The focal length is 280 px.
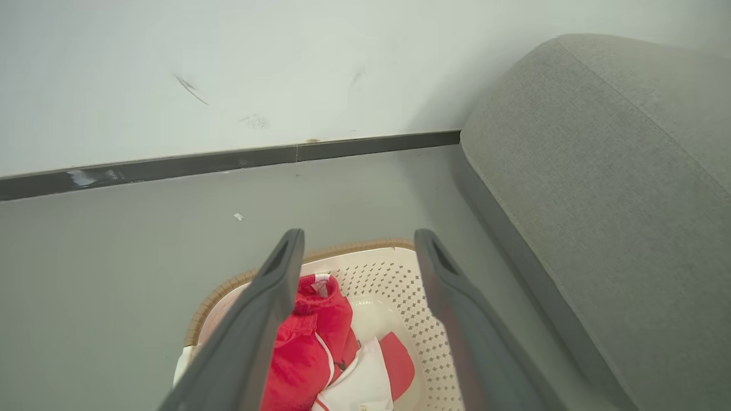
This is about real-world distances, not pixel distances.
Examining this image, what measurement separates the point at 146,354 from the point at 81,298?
13.1 cm

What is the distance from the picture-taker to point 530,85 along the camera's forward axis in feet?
1.40

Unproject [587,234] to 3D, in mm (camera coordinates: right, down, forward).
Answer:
(307, 23, 379)

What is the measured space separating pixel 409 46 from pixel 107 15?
0.41 meters

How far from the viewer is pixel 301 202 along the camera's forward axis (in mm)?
556

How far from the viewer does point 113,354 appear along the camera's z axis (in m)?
0.35

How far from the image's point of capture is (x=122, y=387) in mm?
335

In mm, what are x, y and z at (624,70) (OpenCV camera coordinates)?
(345, -197, 355)

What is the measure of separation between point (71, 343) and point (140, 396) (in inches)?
4.79

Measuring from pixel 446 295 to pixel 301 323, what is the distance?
0.944 ft

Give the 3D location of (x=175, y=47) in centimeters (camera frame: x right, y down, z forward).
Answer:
(-24.4, -21.8, 34.6)

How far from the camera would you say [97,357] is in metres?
0.35

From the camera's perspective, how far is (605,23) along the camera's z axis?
1.828ft

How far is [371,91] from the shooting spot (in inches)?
20.60

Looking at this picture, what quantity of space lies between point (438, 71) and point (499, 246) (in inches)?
15.17

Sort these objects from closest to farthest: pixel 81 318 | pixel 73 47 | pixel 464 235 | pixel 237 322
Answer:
pixel 237 322
pixel 73 47
pixel 81 318
pixel 464 235

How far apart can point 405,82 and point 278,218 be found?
0.35m

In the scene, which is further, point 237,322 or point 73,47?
point 73,47

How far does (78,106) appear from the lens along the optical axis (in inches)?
14.12

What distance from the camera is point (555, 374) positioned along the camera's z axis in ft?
1.53

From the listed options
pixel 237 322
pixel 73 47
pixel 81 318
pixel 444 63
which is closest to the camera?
pixel 237 322

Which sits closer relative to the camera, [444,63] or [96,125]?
[96,125]

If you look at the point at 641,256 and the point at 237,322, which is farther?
the point at 641,256
